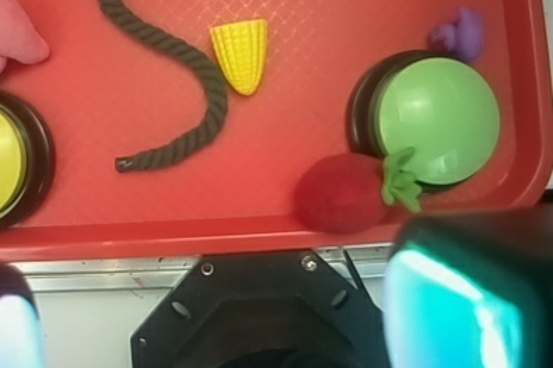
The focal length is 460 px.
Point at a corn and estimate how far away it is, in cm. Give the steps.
Position in the image: (238, 42)
Edges: (238, 23), (238, 93)
Size in pixels = 93 − 23 = 70 px
Real size ≈ 4.0 cm
Distance from the camera = focal length × real size ÷ size in pixels = 460 × 4.0 ÷ 70 = 26.3 cm
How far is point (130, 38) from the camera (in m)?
0.28
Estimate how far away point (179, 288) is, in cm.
26.7
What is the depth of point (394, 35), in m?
0.29
